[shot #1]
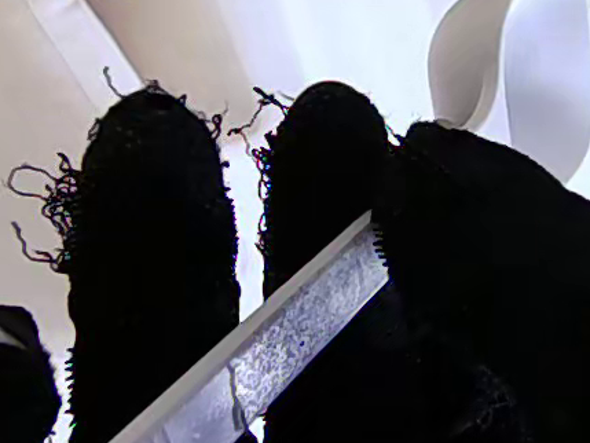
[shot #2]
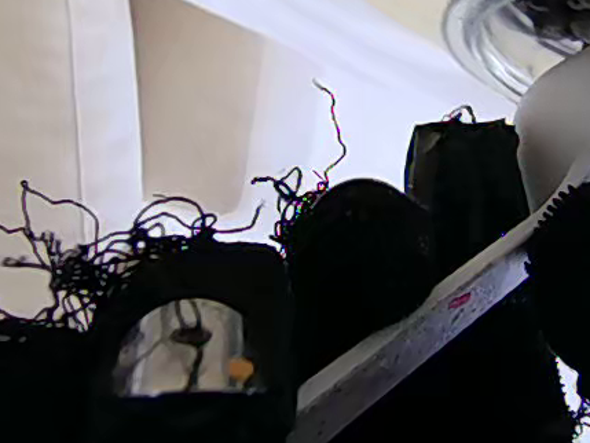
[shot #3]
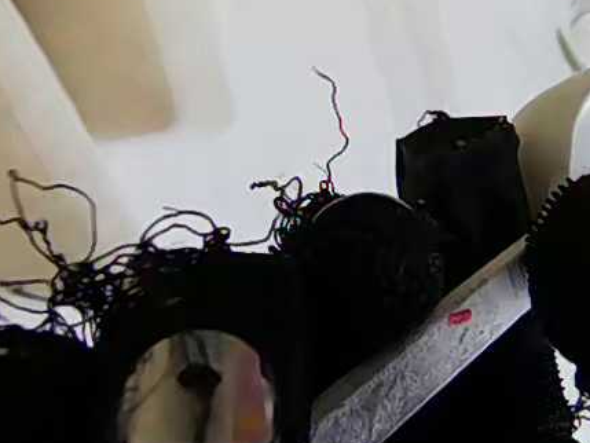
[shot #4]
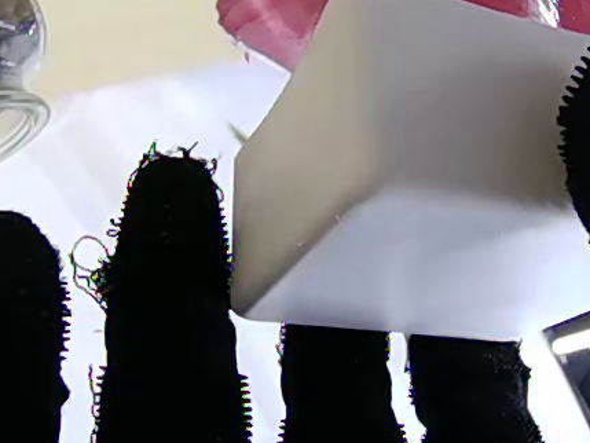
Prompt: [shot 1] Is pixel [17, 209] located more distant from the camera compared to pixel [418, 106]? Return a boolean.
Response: False

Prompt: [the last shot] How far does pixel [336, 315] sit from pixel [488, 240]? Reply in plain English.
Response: My estimate is 0.03 meters.

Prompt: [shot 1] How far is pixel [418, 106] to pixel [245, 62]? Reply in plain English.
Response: approx 0.16 meters

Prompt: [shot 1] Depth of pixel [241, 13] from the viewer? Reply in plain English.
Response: It's 0.53 meters away.

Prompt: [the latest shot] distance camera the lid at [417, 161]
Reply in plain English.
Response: I'd estimate 0.08 meters.

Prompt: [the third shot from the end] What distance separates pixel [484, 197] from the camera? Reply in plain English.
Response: Estimated at 0.11 meters.

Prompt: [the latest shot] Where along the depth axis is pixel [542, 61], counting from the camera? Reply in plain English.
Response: It's about 0.09 meters away.

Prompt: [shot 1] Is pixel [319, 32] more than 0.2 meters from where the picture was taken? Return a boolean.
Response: True

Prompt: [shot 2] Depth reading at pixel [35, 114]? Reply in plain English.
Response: Looks like 0.38 meters.

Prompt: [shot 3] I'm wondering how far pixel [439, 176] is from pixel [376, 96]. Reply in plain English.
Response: About 0.53 meters apart.

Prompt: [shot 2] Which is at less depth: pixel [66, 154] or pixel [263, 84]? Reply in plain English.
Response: Pixel [66, 154] is in front.

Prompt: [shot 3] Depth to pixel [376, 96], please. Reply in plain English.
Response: Pixel [376, 96] sits about 0.63 meters away.

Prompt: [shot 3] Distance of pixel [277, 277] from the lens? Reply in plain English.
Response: I'd estimate 0.08 meters.

